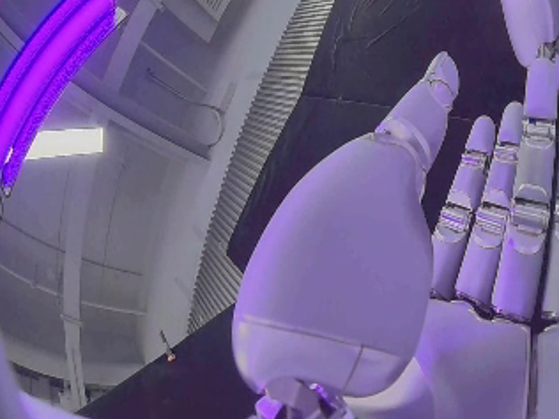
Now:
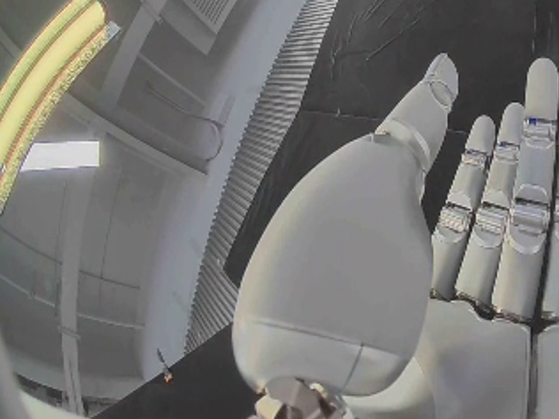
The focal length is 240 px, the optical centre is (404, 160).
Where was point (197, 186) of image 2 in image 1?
[199, 172]
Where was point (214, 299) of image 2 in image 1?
[216, 282]
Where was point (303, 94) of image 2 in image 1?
[304, 80]
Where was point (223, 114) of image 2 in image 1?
[225, 100]
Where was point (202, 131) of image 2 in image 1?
[204, 118]
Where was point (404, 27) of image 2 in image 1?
[405, 15]
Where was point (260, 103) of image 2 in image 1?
[262, 89]
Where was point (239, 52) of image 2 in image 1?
[241, 38]
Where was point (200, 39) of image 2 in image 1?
[202, 26]
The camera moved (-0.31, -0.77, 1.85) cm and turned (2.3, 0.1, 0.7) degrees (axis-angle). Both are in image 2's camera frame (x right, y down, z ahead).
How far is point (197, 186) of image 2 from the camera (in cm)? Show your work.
Match in image 1: (199, 172)
Lens distortion: too large to triangulate
Estimated depth ≈ 125.4 cm
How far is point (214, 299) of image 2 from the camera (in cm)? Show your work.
Match in image 1: (216, 282)
Lens distortion: too large to triangulate
Estimated depth ≈ 101.6 cm
